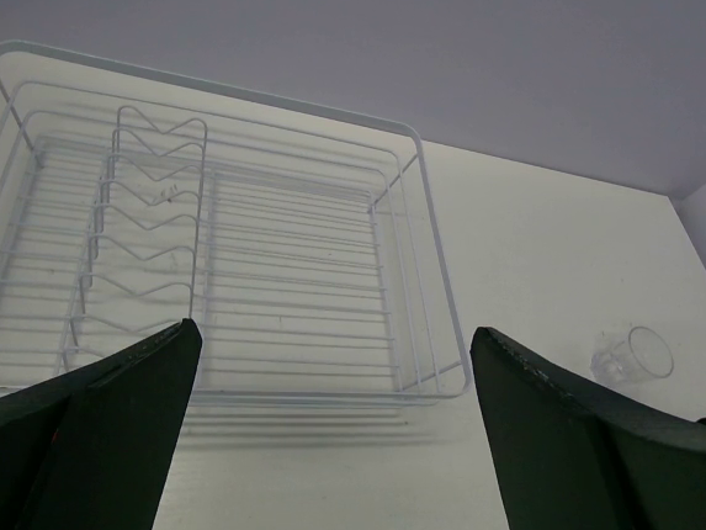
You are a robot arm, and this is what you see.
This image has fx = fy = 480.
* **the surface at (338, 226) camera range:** 581 mm
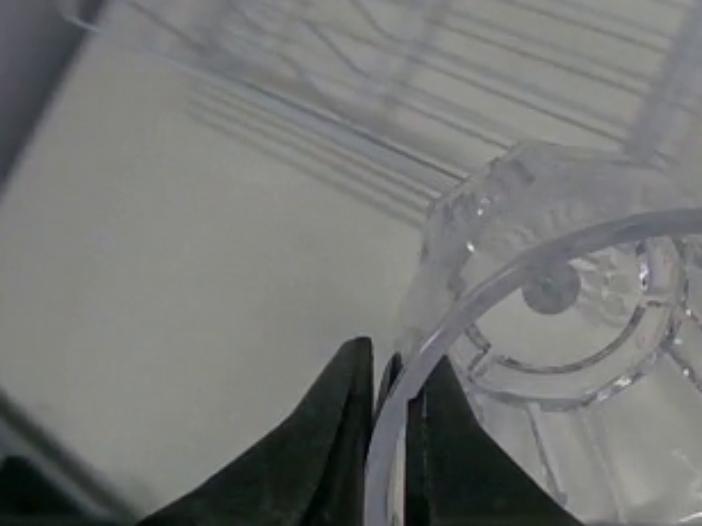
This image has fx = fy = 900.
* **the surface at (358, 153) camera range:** 606 mm
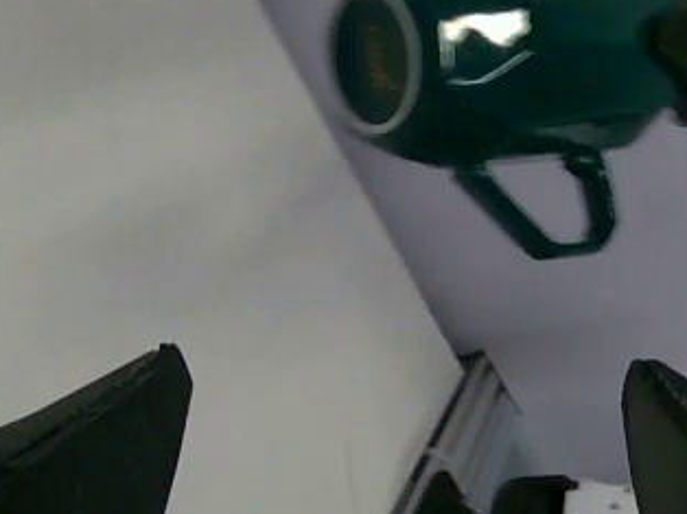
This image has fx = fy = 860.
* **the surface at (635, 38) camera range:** 288 mm
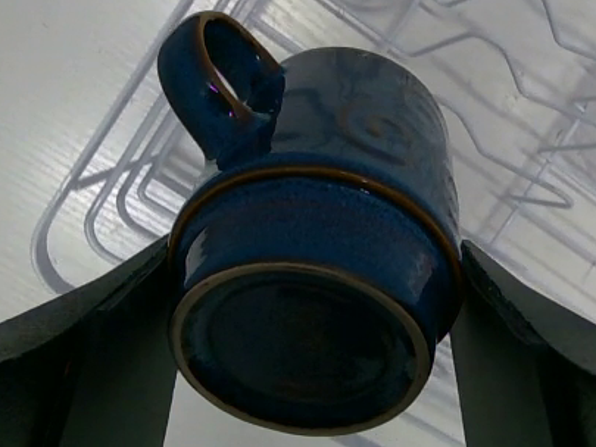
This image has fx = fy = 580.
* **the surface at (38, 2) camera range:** 283 mm
